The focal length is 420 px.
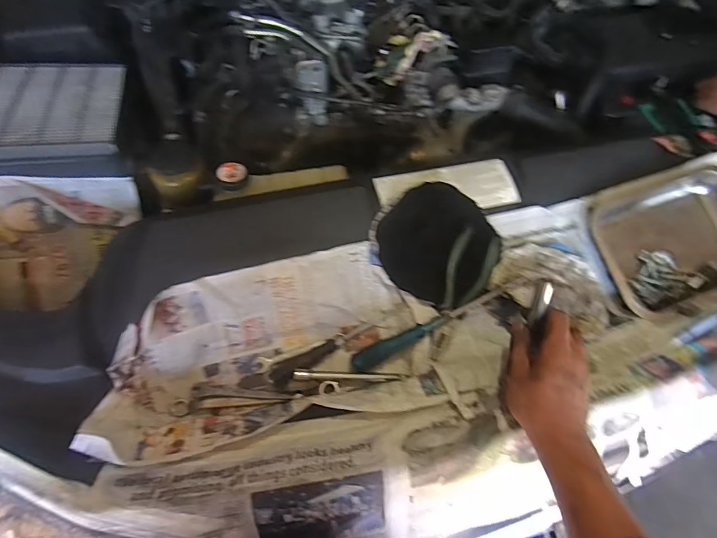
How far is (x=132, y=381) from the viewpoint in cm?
53.0

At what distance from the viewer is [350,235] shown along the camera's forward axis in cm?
67.6

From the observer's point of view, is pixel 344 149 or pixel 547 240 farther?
pixel 344 149

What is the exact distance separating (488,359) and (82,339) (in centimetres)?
52.1

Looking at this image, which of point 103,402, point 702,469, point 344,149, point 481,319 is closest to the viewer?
point 103,402

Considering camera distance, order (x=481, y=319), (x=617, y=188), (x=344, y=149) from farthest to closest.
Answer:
1. (x=344, y=149)
2. (x=617, y=188)
3. (x=481, y=319)

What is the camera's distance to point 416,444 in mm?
469

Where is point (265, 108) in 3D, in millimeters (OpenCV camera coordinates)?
(-176, -303, 798)

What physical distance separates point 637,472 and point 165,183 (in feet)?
3.35

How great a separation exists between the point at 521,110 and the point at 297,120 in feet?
1.38

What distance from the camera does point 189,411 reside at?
55.8 centimetres

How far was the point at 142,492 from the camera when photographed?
1.430 ft

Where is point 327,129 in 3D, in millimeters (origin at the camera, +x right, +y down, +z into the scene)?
(-59, -269, 816)

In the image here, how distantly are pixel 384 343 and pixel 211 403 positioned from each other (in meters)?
0.24

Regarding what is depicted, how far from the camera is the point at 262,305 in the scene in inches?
21.50

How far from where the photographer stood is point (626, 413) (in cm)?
50.0

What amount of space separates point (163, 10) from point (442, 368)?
85.9cm

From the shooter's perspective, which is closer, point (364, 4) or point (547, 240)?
point (547, 240)

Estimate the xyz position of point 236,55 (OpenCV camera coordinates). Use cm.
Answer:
(-26.5, -46.3, 91.7)

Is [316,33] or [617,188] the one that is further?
[316,33]

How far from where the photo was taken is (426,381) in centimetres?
53.2

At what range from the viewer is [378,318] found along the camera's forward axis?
1.964 feet

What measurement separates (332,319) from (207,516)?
262 mm
